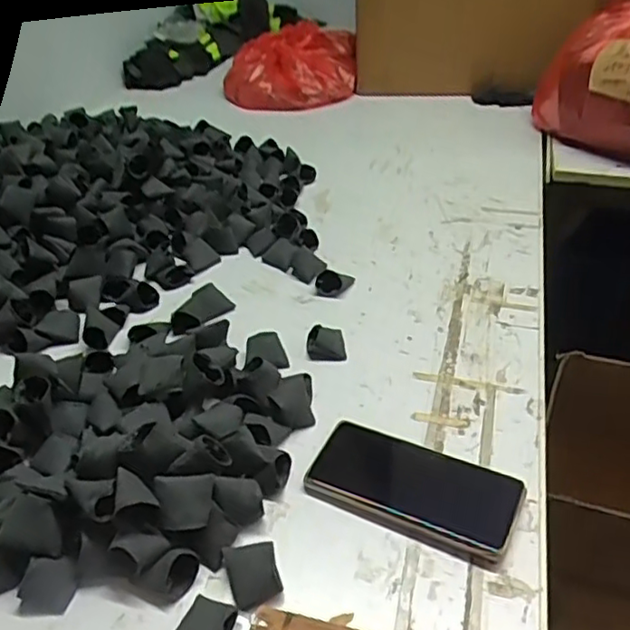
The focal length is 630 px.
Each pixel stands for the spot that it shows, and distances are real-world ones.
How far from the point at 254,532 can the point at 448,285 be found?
38.5 centimetres

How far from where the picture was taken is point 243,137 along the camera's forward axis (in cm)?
103.8

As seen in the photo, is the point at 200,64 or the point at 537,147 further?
the point at 200,64

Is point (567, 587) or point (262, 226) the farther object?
point (567, 587)

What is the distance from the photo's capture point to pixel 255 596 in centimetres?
43.5

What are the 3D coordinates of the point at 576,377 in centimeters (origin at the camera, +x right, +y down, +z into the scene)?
(45.4, 10.8, 110.4)

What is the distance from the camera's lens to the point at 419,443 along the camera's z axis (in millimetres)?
548

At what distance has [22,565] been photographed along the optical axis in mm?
459

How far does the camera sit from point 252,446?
0.508m

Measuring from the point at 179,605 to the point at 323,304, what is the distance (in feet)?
1.187

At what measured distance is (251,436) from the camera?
512 mm

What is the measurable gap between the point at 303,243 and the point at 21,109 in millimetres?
924

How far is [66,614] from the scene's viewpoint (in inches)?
17.29

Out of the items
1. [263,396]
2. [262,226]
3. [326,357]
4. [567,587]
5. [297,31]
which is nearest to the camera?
[263,396]

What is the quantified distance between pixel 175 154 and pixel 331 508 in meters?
0.642

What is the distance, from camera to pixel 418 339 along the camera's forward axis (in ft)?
2.180

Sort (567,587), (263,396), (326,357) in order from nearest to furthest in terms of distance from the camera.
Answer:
(263,396)
(326,357)
(567,587)

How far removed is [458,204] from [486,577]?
562 millimetres

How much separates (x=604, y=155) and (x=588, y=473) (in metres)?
0.573

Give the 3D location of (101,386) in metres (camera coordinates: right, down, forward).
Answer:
(-0.199, 0.067, 0.594)

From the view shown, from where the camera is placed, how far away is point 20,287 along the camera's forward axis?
2.285 feet

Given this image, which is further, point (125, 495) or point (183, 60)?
point (183, 60)

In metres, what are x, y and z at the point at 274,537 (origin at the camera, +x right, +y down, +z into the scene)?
(-0.031, 0.171, 0.490)
